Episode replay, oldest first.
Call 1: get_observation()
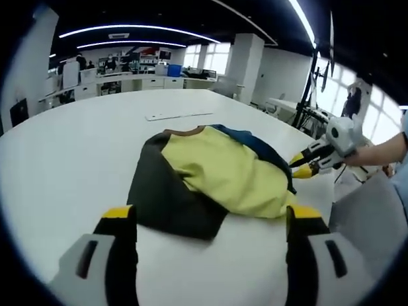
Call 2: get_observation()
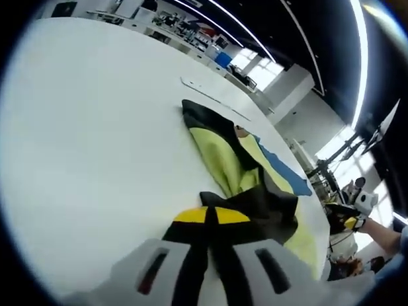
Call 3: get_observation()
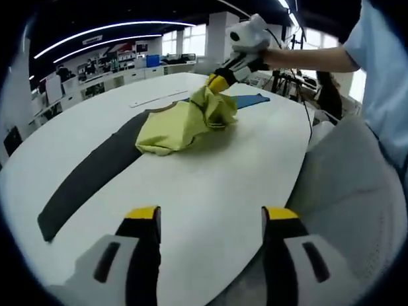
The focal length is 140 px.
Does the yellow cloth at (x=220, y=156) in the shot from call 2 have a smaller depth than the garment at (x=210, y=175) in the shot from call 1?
yes
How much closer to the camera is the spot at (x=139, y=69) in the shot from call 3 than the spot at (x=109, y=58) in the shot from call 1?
131.8 centimetres
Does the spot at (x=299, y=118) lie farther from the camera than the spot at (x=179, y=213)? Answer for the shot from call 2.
yes
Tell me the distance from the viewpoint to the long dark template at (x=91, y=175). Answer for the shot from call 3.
21.2 centimetres
